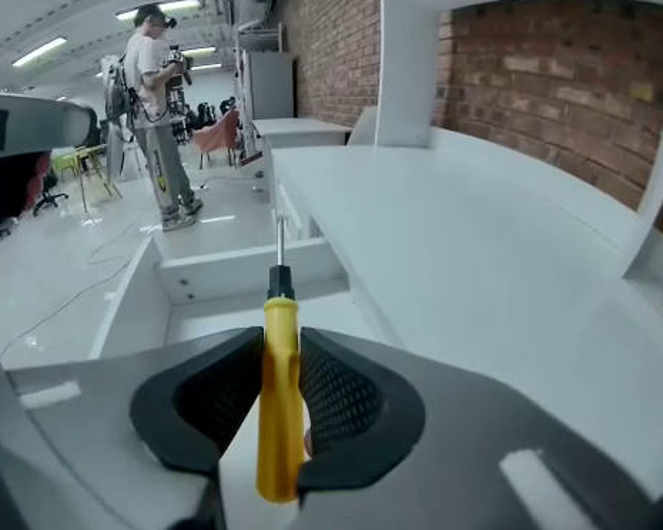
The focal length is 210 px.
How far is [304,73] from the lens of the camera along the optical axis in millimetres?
1764

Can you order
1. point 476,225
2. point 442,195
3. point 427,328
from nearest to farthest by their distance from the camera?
point 427,328, point 476,225, point 442,195

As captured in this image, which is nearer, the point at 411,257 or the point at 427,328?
the point at 427,328

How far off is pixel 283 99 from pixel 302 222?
259.3cm

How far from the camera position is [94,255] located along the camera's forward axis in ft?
3.933

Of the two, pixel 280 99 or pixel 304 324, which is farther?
pixel 280 99

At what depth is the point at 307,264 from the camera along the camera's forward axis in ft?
1.105

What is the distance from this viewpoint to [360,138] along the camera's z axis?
1106 mm

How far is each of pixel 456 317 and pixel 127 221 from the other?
2.722 meters

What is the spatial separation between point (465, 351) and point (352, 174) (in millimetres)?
378

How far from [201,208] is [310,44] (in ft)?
6.744

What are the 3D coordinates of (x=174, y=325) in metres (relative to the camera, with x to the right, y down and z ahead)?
(-0.230, 0.101, 0.270)

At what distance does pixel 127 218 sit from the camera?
165.7cm

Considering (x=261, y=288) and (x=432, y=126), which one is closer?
(x=261, y=288)

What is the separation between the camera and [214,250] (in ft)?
4.894

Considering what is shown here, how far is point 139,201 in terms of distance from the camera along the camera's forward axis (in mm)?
1956

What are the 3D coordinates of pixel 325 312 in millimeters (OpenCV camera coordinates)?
(-8, 73, 330)

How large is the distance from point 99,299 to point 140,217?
119.1 centimetres

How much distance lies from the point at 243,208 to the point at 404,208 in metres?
1.994

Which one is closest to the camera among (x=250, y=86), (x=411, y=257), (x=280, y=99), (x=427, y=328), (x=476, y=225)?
(x=427, y=328)

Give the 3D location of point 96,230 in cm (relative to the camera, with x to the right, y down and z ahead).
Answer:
(-247.9, -27.1, 143.9)

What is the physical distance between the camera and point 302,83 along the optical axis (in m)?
1.888

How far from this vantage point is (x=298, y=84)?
1.999m
